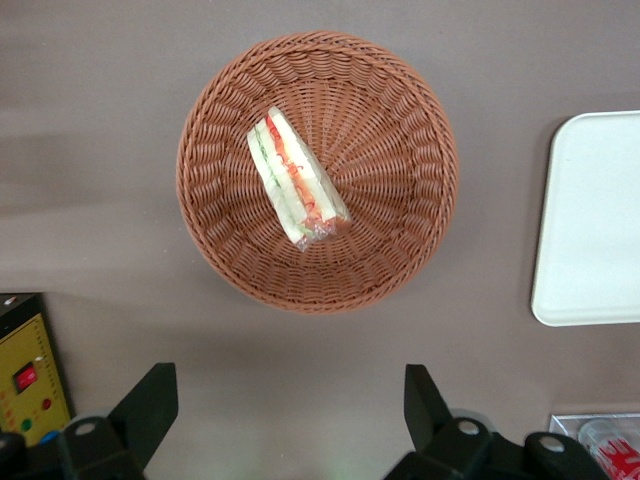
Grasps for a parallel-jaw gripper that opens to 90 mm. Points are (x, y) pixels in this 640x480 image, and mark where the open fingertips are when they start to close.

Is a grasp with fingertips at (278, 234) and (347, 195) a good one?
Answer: Yes

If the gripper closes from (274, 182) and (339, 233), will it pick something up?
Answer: No

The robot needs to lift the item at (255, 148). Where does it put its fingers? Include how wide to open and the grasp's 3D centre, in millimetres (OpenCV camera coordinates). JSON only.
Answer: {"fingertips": [[262, 205], [317, 151]], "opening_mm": 74, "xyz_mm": [-32, -63, 367]}

